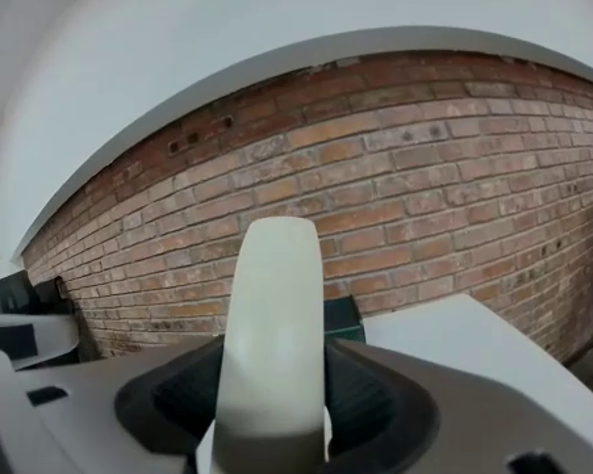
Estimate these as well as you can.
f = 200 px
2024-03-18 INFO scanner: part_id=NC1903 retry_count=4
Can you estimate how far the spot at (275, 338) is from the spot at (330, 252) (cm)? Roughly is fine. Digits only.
45
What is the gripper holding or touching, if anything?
A pale, whitish-green elongated object
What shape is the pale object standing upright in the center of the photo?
It is a long, upright shape with a rounded top that gets slightly narrower toward the top.
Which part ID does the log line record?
NC1903
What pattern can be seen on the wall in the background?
The wall has rows of reddish-brown bricks separated by lighter mortar lines.
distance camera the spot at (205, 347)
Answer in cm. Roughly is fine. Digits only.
7
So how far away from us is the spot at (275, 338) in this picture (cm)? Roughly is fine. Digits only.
8
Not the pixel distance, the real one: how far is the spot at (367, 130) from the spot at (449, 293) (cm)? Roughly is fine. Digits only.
50
